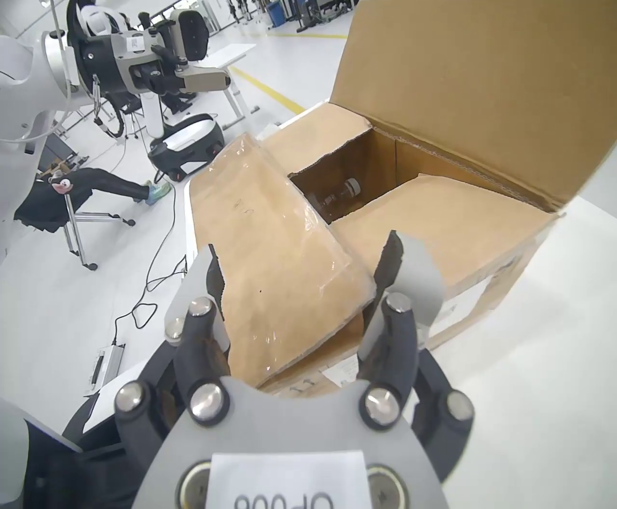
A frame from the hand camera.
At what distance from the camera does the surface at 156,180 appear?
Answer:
~234 cm
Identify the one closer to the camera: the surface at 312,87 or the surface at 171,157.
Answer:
the surface at 171,157
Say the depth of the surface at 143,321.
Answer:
~131 cm
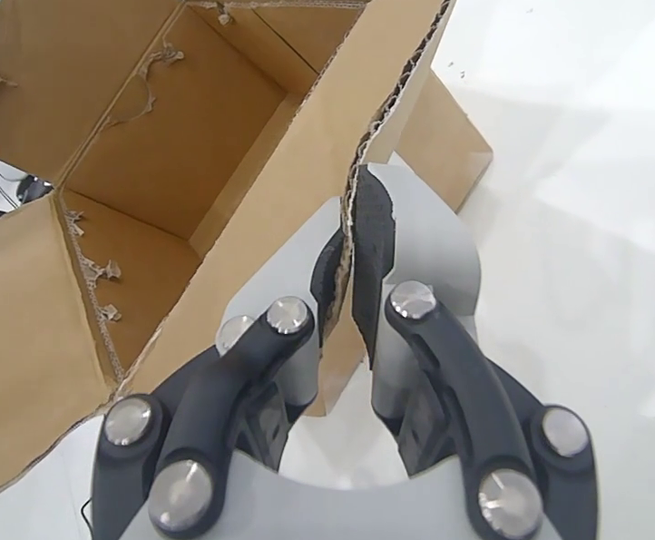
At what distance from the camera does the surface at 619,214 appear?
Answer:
~24 cm
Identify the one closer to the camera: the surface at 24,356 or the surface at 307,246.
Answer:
the surface at 307,246
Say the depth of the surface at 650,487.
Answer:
~21 cm
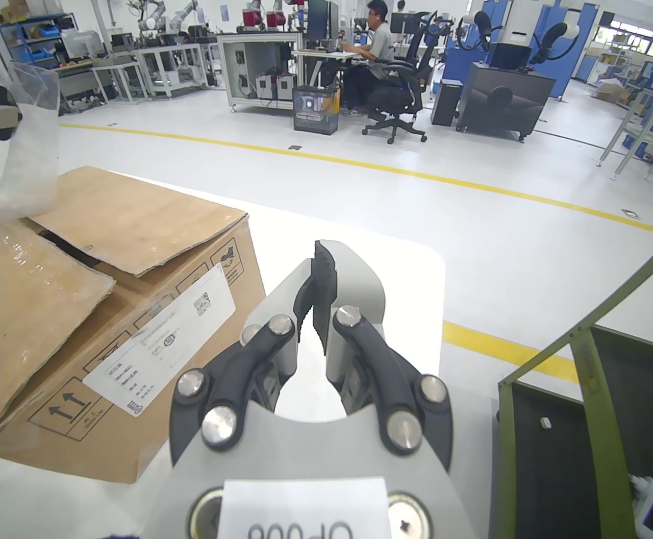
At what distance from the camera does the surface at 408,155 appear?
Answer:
~223 cm
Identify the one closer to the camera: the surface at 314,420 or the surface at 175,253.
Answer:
the surface at 175,253
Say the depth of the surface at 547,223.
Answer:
~153 cm
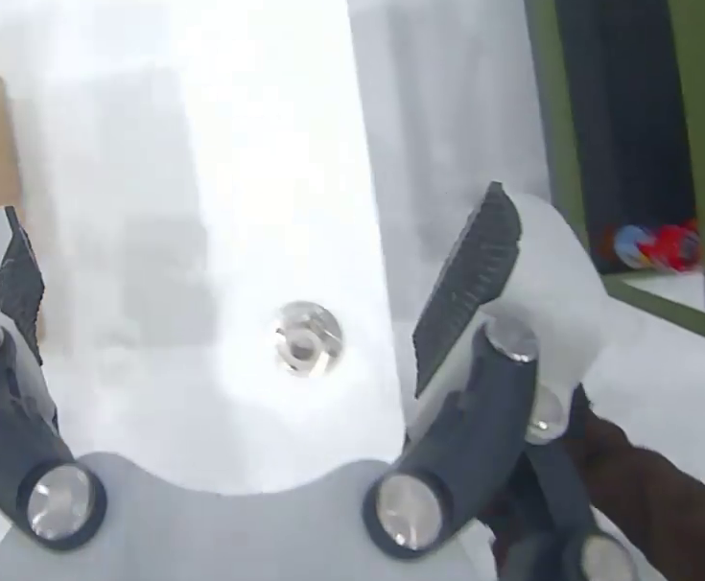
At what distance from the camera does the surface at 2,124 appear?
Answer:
~31 cm
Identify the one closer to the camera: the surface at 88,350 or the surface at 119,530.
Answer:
the surface at 119,530
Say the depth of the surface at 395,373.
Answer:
~38 cm
